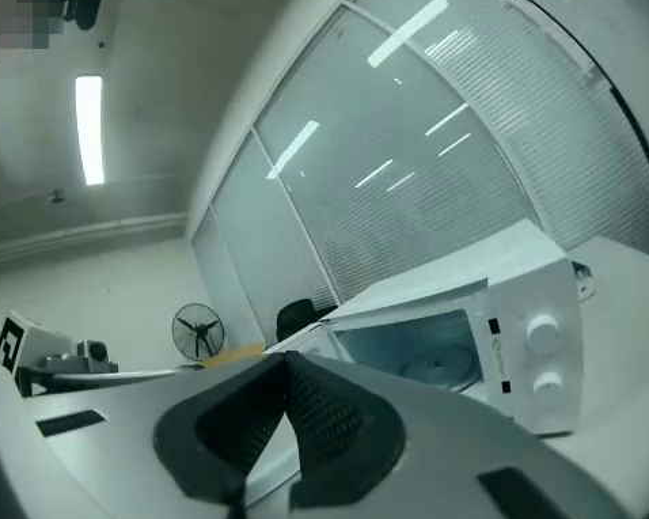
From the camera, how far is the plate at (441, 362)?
44 cm.
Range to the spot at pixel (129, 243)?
234 cm.
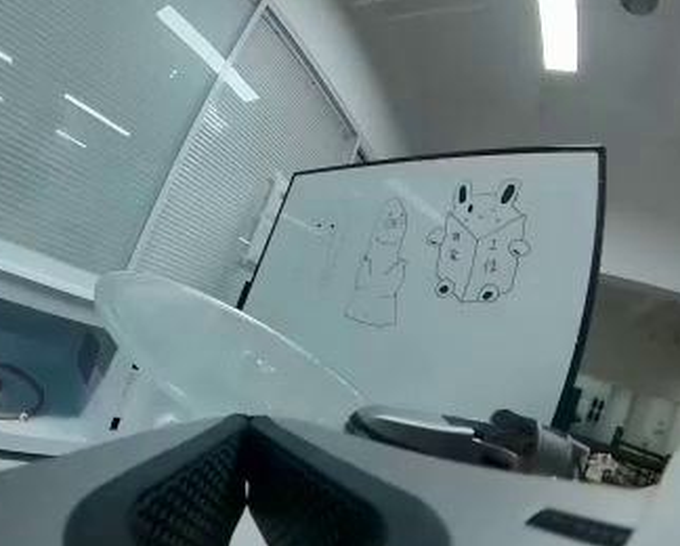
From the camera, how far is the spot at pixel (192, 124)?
107 cm.
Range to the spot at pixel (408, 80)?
236 cm.
